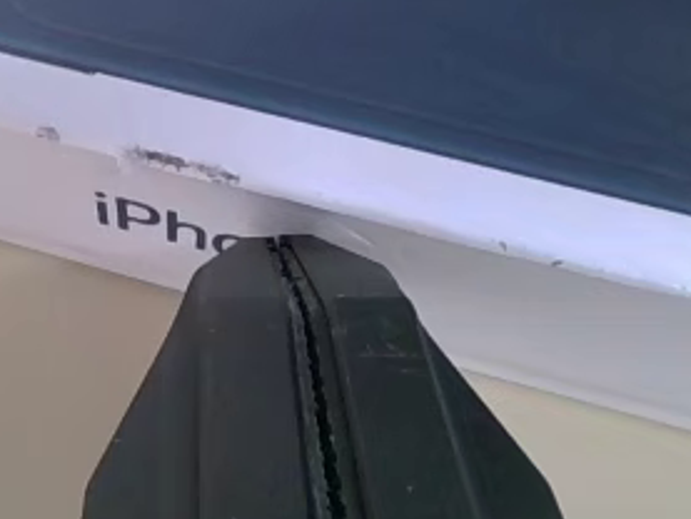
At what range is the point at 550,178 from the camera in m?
0.093

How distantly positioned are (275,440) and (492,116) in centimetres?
4.3

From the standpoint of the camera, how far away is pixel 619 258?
0.296 feet

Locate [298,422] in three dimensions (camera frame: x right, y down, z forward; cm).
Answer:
(-0.3, 1.1, 6.8)

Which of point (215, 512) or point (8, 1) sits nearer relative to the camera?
point (215, 512)

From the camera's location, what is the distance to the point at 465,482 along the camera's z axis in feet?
0.218

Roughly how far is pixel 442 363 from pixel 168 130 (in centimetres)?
3.4

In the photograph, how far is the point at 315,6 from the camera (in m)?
0.098

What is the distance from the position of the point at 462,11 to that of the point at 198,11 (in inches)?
1.04

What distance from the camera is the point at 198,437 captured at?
0.066 m

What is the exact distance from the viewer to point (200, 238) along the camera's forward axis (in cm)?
10.2

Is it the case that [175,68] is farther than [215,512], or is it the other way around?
[175,68]

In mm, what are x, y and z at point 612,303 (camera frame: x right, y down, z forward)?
(24, 4, 95)

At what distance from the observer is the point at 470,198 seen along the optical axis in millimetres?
91

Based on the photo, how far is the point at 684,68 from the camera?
0.329 ft

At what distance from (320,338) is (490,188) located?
2.6cm

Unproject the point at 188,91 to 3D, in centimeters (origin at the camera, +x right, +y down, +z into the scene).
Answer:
(-1.5, -1.6, 9.2)

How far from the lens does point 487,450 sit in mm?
71

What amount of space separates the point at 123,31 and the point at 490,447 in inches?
2.05
